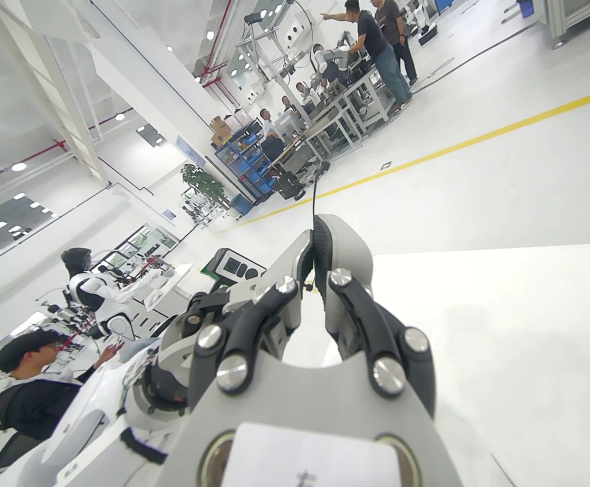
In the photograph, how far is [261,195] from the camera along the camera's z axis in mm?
5134

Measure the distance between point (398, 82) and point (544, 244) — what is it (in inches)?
131.15

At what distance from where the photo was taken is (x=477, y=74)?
8.398 feet

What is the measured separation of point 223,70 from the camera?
6202mm

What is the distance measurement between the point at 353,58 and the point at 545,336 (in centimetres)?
415.3

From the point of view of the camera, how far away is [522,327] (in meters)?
0.28

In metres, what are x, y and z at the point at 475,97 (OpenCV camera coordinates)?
(1.760, -1.413, 2.226)

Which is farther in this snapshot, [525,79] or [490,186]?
[525,79]

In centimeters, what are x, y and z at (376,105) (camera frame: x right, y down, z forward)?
(105.2, -201.3, 338.4)

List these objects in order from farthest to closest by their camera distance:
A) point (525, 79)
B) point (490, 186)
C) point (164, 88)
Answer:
1. point (164, 88)
2. point (525, 79)
3. point (490, 186)

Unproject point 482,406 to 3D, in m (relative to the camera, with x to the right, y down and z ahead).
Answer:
(0.206, 0.217, 0.249)

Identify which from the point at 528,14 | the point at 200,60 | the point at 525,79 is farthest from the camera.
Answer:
the point at 200,60

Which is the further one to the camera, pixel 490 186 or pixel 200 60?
pixel 200 60

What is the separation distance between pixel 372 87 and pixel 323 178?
1.59 meters

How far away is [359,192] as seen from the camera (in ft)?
8.01

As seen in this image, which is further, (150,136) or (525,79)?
(150,136)

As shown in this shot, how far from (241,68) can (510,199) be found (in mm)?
7402

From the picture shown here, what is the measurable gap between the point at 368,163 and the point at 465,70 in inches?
74.58

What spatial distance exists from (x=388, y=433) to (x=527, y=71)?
3106 mm

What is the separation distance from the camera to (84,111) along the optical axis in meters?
4.87

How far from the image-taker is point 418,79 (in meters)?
3.92

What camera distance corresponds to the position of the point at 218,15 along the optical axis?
5450 millimetres

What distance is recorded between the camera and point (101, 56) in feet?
12.39
